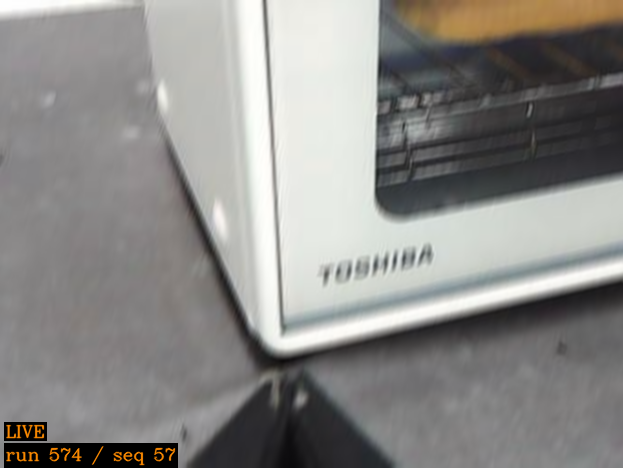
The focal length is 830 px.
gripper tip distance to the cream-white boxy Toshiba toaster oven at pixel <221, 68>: 5.5 in
